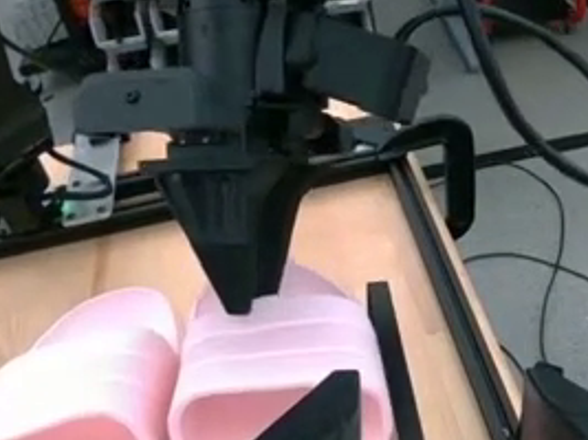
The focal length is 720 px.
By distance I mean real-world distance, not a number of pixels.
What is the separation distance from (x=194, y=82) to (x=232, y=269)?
0.095 meters

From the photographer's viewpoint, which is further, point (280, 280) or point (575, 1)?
point (575, 1)

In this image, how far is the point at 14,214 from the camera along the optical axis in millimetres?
735

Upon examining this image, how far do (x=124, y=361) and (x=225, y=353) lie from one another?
50 millimetres

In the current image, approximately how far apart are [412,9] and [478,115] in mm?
696

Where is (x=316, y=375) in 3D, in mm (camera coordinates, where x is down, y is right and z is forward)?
(65, 10, 297)

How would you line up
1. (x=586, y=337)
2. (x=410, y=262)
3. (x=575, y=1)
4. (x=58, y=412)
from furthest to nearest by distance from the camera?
(x=575, y=1) → (x=586, y=337) → (x=410, y=262) → (x=58, y=412)

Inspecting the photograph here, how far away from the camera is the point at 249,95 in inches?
11.43

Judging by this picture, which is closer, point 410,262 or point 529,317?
point 410,262

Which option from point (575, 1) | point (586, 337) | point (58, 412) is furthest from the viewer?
point (575, 1)

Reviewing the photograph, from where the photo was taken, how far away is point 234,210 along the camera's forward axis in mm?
325

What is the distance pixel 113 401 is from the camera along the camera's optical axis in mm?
308

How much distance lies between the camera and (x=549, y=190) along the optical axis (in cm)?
195.6

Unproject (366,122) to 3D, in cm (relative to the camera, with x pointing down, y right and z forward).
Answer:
(-10.3, 7.9, 76.8)

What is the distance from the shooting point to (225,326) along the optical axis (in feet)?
1.109

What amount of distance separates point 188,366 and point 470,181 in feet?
1.660

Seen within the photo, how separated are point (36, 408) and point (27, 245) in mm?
461

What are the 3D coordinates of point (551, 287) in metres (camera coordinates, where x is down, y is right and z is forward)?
(0.162, 0.626, 1.675)

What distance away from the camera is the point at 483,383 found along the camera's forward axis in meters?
0.516

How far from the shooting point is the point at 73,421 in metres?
0.306

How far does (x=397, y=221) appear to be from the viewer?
2.255ft

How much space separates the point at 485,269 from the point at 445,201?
106.1cm

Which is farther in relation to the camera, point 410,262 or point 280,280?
point 410,262
